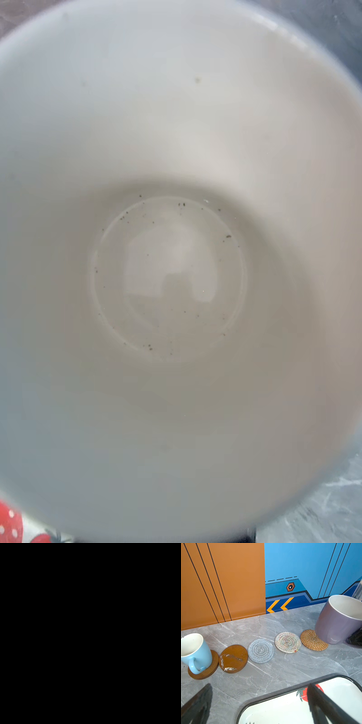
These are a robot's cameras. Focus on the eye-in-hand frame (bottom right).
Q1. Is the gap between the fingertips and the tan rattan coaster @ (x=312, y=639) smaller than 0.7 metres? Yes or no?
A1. Yes.

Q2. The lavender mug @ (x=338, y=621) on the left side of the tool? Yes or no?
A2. No.

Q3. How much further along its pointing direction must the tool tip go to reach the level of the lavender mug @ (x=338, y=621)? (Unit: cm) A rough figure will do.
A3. 13

